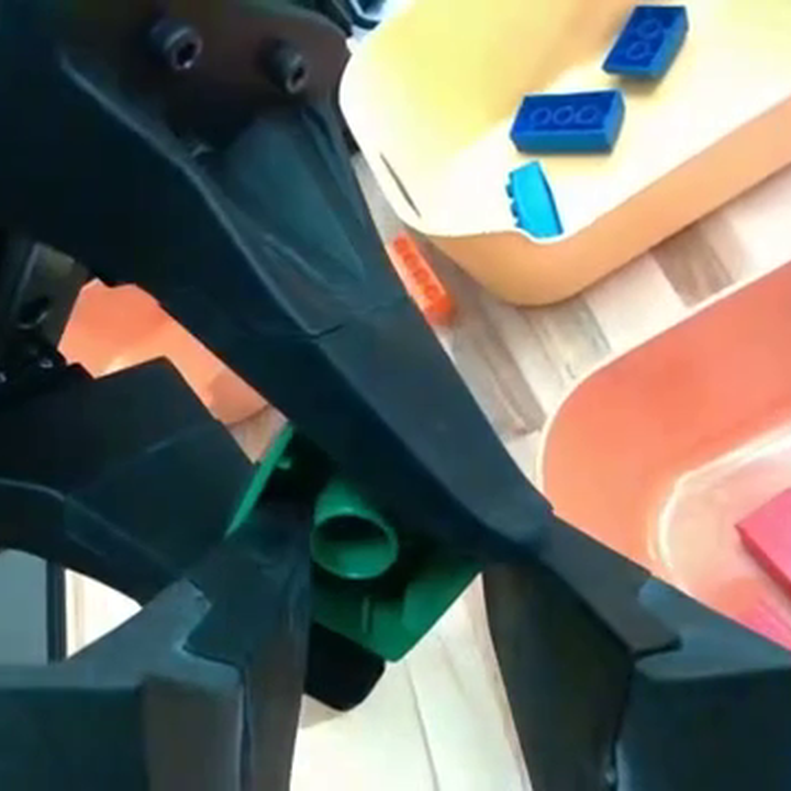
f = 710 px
[request] If both were the same real size, which would look smaller in the photo: the green block at pixel (390, 581) or the blue block at pixel (565, 121)?
[reply] The blue block.
[request] If the blue block at pixel (565, 121) gets picked up only if it is not farther from the camera than the green block at pixel (390, 581), does the blue block at pixel (565, 121) get picked up?
[reply] No.
[request] True or false: from the camera, it is false that the green block at pixel (390, 581) is right of the blue block at pixel (565, 121)?
[reply] True.
[request] Starting your eye at the green block at pixel (390, 581) in the image and moving it to the blue block at pixel (565, 121), does your gaze move left or right?
[reply] Right.
[request] If the photo is revealed on screen with a downward wipe, which of the green block at pixel (390, 581) or the blue block at pixel (565, 121) shows up first?
[reply] The blue block.
